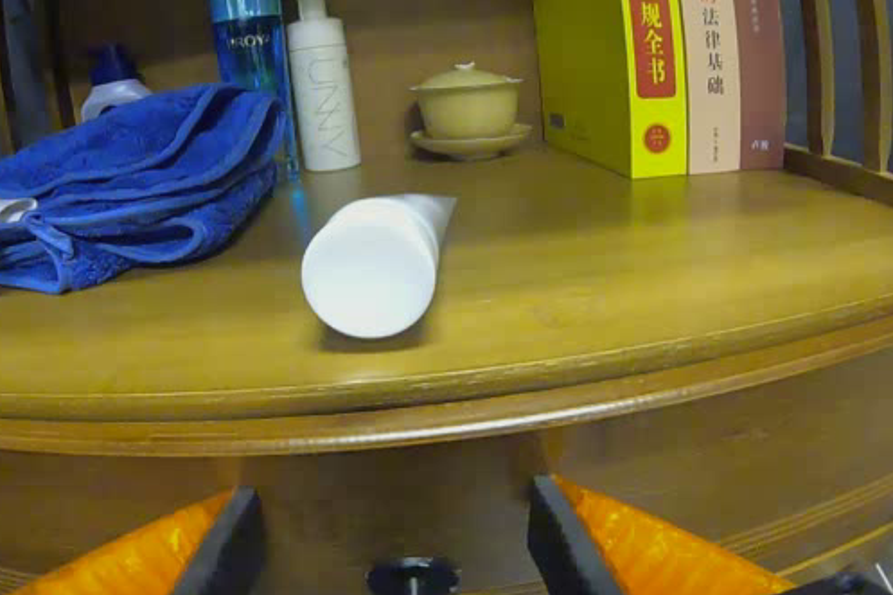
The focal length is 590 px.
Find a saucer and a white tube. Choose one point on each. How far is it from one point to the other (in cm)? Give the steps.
Saucer: pixel (469, 146), depth ≈ 41.6 cm
White tube: pixel (376, 263), depth ≈ 16.8 cm
Offset in the image plane ≈ 11.5 cm
Depth offset = 41.6 - 16.8 = 24.8 cm
Straight-line distance = √(offset in the image plane² + depth offset²) = √(11.5² + 24.8²) = 27.3 cm
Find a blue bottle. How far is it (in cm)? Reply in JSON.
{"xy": [245, 40], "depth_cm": 39.3}
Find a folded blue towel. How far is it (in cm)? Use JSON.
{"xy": [115, 187], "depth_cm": 25.0}
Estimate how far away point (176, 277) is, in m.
0.249
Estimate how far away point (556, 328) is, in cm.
17.7
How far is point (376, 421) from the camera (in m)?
0.152
